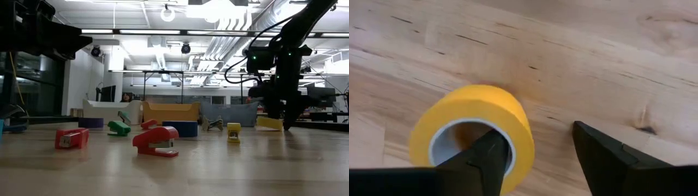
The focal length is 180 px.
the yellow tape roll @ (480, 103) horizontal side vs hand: left
